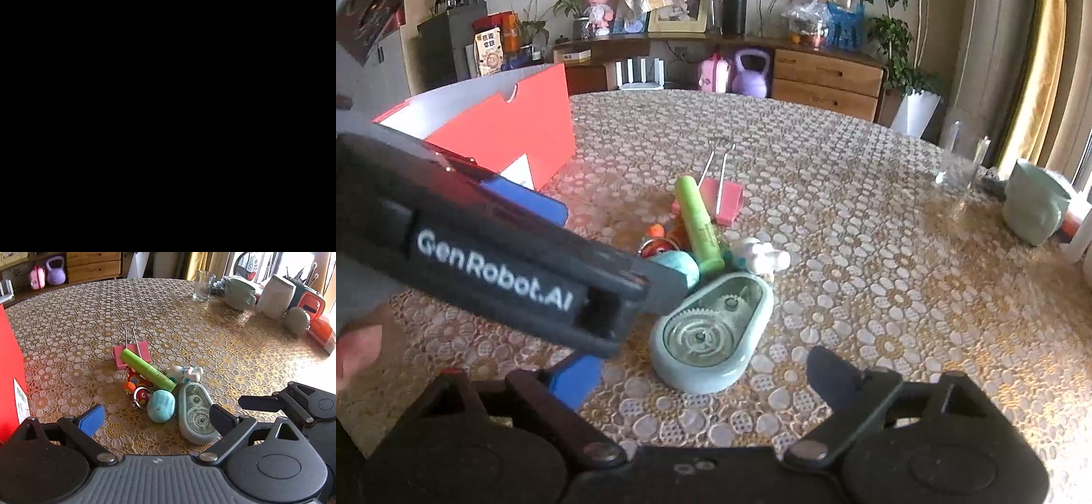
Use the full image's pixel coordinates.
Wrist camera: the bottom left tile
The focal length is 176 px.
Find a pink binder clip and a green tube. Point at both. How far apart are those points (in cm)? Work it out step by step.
Pink binder clip: at (143, 350), depth: about 25.0 cm
Green tube: at (148, 370), depth: about 21.0 cm
Gap in the image plane: about 2.8 cm
Depth gap = 25.0 - 21.0 = 4.0 cm
Straight-line distance = sqrt(gap in the image plane^2 + depth gap^2) = sqrt(2.8^2 + 4.0^2) = 4.9 cm
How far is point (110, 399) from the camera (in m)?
0.208
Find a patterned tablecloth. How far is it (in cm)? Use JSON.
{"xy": [229, 348], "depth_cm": 31.1}
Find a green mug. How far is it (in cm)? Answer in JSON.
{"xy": [239, 293], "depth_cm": 40.1}
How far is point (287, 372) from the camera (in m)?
0.289
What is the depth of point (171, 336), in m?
0.314
